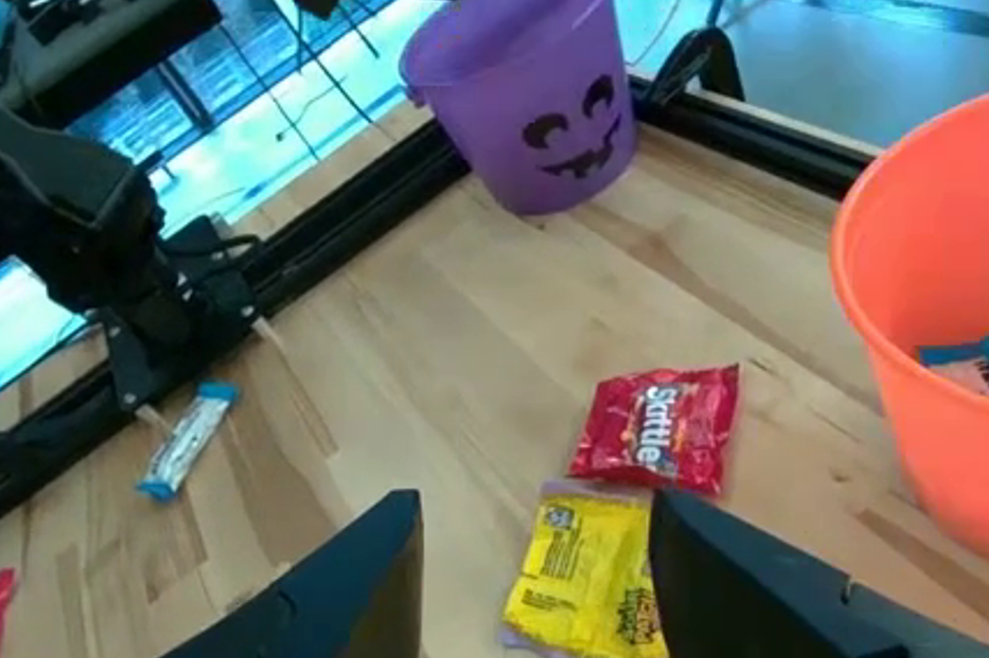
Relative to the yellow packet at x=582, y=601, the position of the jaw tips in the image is higher.
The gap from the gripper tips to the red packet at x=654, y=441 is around 10.0 in.
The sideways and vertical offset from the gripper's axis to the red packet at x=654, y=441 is 2.9 in right and 3.5 in down.
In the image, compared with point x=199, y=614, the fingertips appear higher.
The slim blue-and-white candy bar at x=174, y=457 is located 17.4 in from the end effector's fingertips.
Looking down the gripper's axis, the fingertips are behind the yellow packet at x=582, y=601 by 6.8 in.
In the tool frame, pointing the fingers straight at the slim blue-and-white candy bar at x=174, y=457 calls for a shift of 8.3 in left and 6.3 in down.
